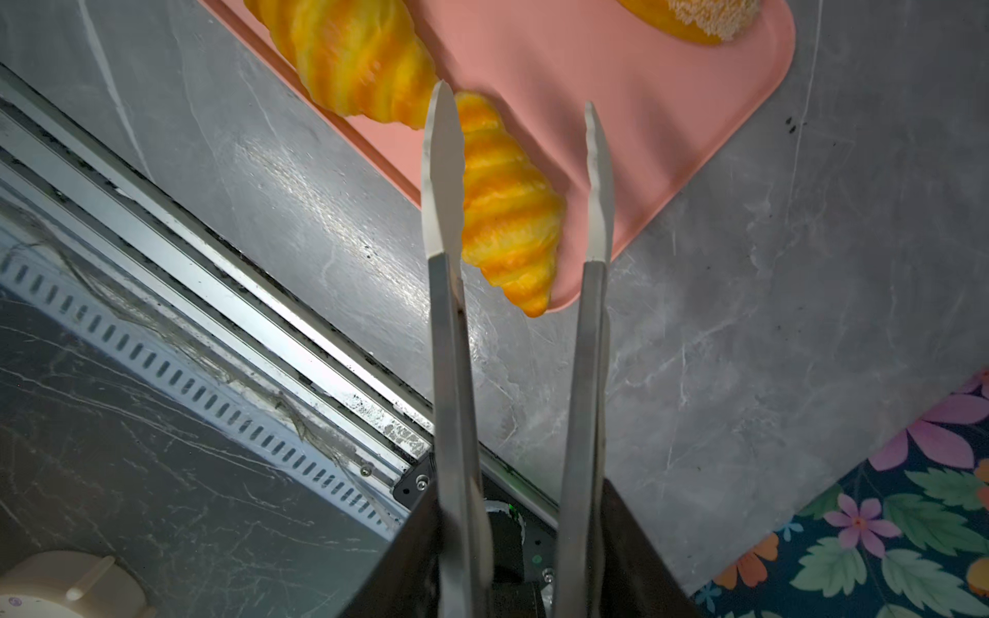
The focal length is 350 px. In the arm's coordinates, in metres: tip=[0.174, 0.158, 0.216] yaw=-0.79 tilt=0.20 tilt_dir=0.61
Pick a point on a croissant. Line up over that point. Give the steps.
Croissant: at (513, 207)
Going straight down, the gripper lands at: (504, 292)
Offset right in the image ≈ 0.005 m
Offset up in the image ≈ 0.068 m
Image right, in the arm's axes = (cos(yaw), sin(yaw)) = (cos(-0.79), sin(-0.79)) = (0.704, -0.710)
Image up, in the arm's axes = (-sin(yaw), cos(yaw)) = (0.710, 0.704)
Move = offset right * image right + offset up * image up = 0.005 * (0.704, -0.710) + 0.068 * (0.710, 0.704) = (0.052, 0.044) m
Target = tip + move = (0.174, 0.158) + (0.052, 0.044) = (0.226, 0.202) m
Distance to move = sqrt(0.052^2 + 0.044^2) = 0.068 m
Lined up to begin with (within 0.02 m)? 0.068 >= 0.02, so no
